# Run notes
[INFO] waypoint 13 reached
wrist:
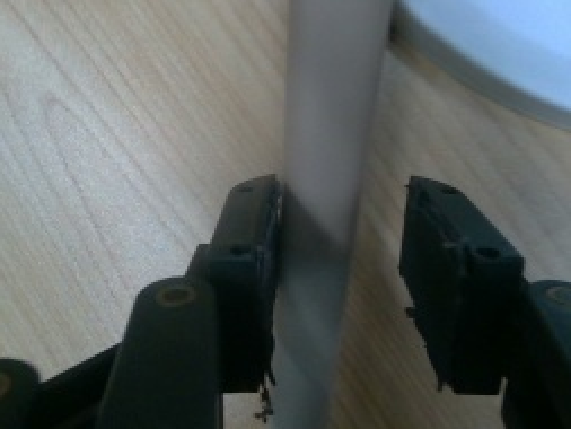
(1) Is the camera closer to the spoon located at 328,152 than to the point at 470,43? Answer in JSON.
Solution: {"result": true}
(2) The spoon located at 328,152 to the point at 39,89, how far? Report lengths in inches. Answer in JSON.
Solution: {"result_in": 3.4}
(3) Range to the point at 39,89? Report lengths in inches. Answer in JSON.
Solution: {"result_in": 5.0}
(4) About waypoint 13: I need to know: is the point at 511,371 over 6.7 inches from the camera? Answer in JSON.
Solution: {"result": false}
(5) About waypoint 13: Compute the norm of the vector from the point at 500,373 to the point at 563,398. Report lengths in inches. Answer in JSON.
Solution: {"result_in": 0.8}
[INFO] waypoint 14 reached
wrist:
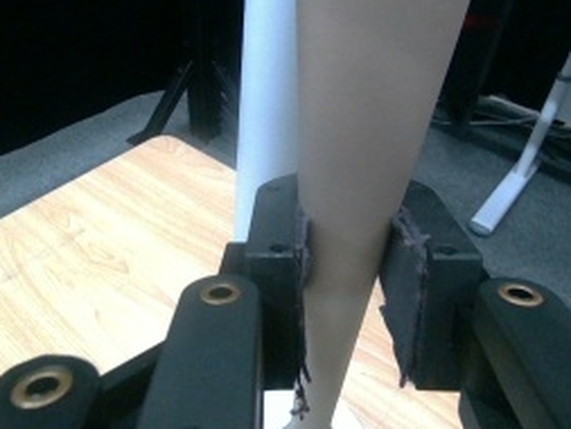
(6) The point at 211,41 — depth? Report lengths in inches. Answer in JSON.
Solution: {"result_in": 58.1}
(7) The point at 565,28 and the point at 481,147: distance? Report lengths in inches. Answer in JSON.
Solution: {"result_in": 20.5}
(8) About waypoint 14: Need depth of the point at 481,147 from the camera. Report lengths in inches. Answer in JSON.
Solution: {"result_in": 74.1}
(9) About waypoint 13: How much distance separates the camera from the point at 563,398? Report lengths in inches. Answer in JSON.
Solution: {"result_in": 2.2}
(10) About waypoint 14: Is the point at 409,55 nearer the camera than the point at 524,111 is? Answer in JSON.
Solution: {"result": true}
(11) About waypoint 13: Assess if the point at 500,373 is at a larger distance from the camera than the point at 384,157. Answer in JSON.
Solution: {"result": false}
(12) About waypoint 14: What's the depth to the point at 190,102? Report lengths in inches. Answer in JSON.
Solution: {"result_in": 65.6}
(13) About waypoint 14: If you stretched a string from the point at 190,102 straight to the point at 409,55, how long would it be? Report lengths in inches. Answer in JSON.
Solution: {"result_in": 66.0}
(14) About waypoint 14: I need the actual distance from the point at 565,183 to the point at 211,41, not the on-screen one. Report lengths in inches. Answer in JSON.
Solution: {"result_in": 52.2}
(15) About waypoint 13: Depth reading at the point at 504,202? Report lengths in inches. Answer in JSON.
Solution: {"result_in": 5.0}
